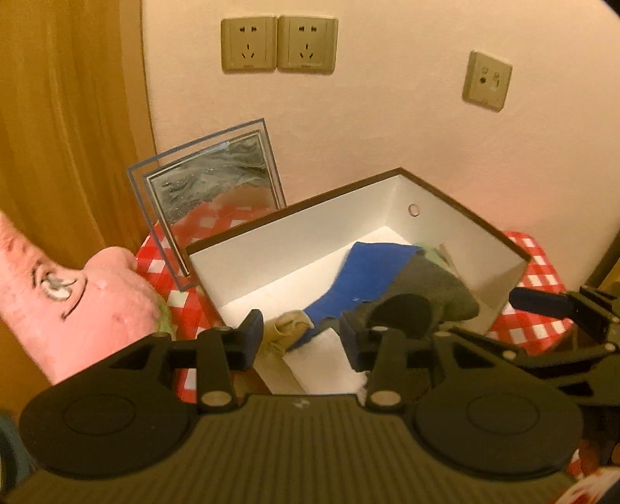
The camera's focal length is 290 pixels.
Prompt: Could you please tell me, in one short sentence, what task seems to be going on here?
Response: The robot seems to be handling cloth items in an open box.

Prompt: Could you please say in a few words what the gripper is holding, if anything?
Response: Nothing, as far as can be seen

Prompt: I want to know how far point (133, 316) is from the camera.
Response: Point (133, 316) sits about 20.7 cm away.

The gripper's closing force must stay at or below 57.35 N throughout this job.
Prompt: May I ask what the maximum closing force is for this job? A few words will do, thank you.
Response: 57.35 N

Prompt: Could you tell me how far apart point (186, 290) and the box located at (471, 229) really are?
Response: I'd say 40.3 cm.

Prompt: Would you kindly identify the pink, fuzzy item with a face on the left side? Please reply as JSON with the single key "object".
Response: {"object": "plush toy"}

